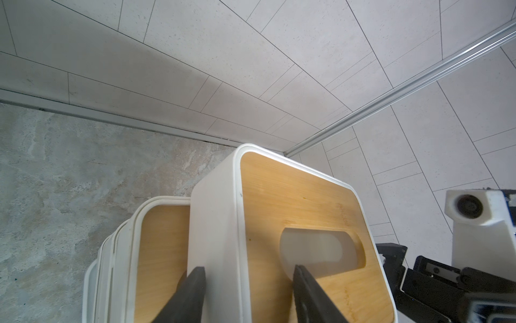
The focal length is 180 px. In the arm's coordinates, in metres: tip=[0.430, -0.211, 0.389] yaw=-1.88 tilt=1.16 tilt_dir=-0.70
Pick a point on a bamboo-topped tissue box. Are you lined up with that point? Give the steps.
Bamboo-topped tissue box: at (293, 201)
Spot straight below the gripper: (250, 272)
Error right in the picture ≈ 0.025 m
Error up in the picture ≈ 0.038 m
Picture right, in the arm's axes = (cos(yaw), sin(yaw)) = (cos(-1.88), sin(-1.88)) = (-0.304, -0.953)
Picture up, in the arm's axes = (-sin(yaw), cos(yaw)) = (0.953, -0.304)
Move = error right * picture right + error up * picture up = 0.025 * (-0.304, -0.953) + 0.038 * (0.953, -0.304) = (0.029, -0.035) m
Target = tip + move = (0.430, -0.211) + (0.029, -0.035) = (0.459, -0.246) m
Distance to move = sqrt(0.029^2 + (-0.035)^2) = 0.045 m
Lined up (within 0.02 m)? 0.045 >= 0.02, so no
